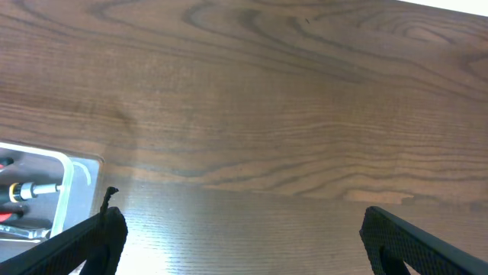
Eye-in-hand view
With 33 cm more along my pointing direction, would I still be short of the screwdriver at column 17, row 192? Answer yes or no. No.
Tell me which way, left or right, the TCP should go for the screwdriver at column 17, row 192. Left.
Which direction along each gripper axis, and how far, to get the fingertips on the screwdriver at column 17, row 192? Left 30.5 cm, down 13.6 cm, forward 19.7 cm.
